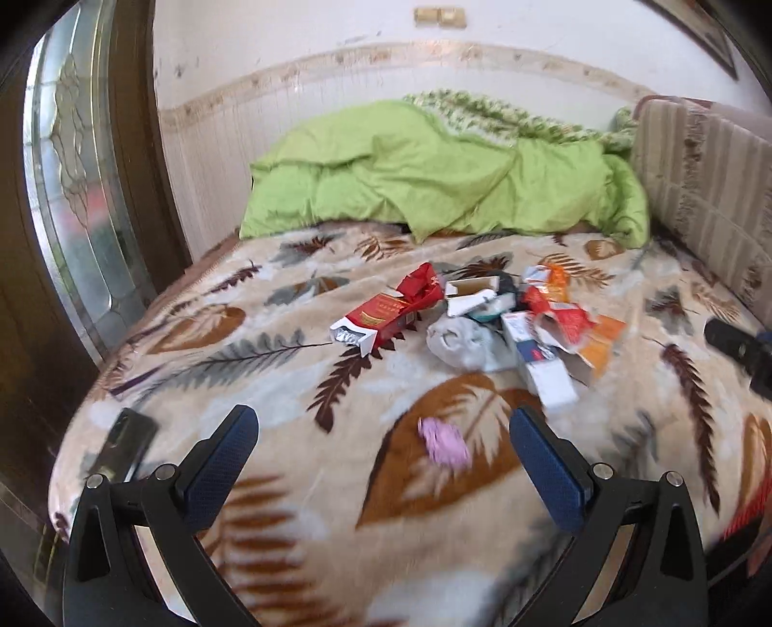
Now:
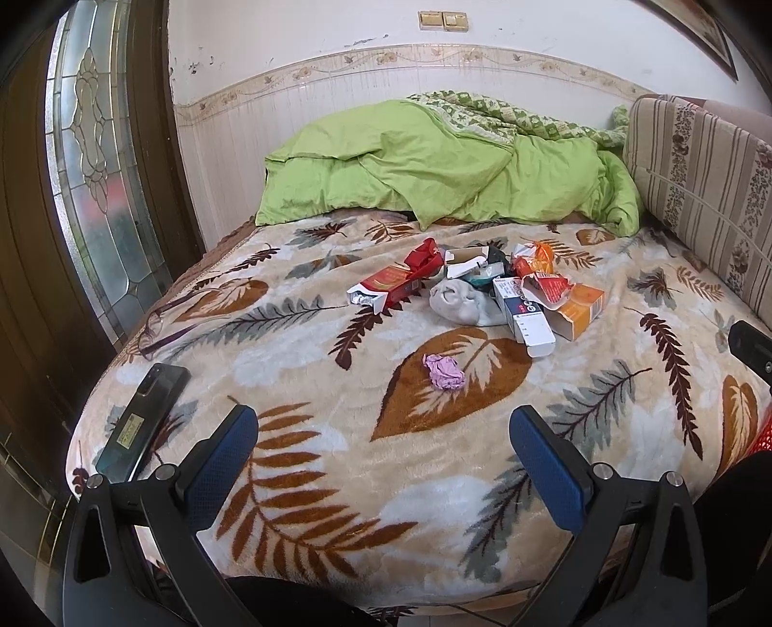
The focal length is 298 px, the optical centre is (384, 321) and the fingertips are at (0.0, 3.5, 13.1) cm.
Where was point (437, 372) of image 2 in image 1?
[435, 443]
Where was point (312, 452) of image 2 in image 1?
[289, 538]
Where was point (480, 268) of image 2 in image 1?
[488, 303]
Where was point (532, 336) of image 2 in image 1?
[549, 393]
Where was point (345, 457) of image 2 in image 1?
[326, 547]
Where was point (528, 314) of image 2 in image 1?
[544, 362]
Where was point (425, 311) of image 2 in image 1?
[421, 351]
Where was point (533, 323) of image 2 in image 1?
[550, 376]
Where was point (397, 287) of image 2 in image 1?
[388, 322]
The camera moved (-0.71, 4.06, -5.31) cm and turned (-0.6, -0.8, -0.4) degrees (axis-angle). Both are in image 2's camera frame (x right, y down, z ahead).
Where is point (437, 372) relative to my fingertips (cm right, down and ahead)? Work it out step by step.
Match in image 1: (435, 443)
Lens distortion: too large to triangulate
Depth by eye ≈ 24.3 cm
Right of the camera ≈ 4.4 cm
Down from the camera ≈ 4.3 cm
Offset = (right, down, depth) − fingertips = (4.4, 4.3, 24.3) − (0.0, 3.5, 13.1) = (4.4, 0.8, 11.2) cm
If I closed now, would that point be between the fingertips? no
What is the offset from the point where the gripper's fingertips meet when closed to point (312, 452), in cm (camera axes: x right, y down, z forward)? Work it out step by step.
Match in image 1: (289, 538)
Lens distortion: too large to triangulate
Depth by eye ≈ 20.3 cm
Right of the camera ≈ -5.4 cm
Down from the camera ≈ 9.8 cm
Offset = (right, down, depth) − fingertips = (-5.4, 9.8, 20.3) − (0.0, 3.5, 13.1) = (-5.4, 6.3, 7.2) cm
If I closed now, would that point be between the fingertips? no
